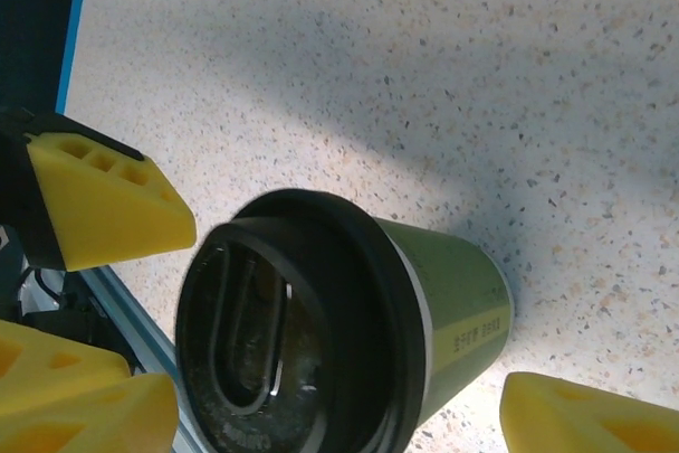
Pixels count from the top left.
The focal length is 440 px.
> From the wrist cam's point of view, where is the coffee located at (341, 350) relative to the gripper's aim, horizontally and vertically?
right 0.1 cm, up 0.8 cm
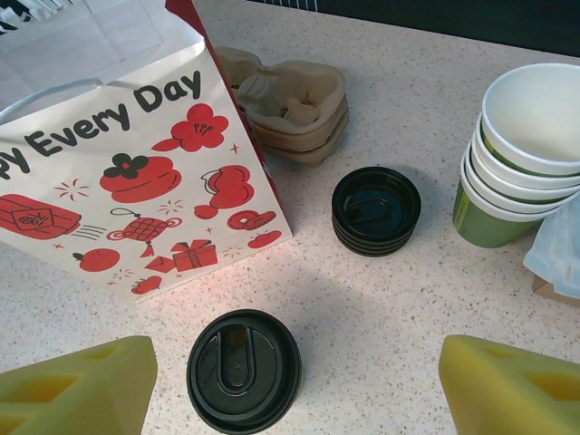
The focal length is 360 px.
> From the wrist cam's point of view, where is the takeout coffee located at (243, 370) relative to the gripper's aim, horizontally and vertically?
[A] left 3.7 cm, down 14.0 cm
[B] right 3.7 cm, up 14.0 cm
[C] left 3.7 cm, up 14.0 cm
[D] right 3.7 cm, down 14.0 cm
A
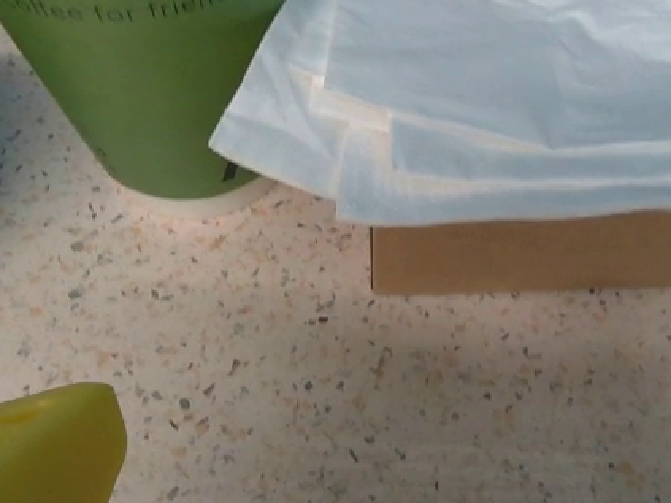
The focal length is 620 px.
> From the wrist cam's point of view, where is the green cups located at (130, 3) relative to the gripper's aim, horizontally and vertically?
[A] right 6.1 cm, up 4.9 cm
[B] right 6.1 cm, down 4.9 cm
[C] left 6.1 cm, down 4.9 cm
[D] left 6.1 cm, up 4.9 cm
D
